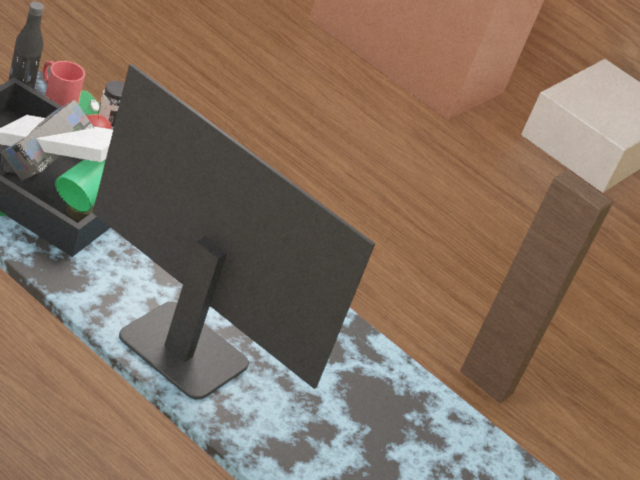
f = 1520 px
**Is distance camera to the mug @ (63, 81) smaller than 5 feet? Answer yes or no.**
no

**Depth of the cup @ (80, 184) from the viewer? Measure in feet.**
10.0

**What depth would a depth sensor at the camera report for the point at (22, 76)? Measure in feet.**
11.0

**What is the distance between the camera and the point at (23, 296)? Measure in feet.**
13.9

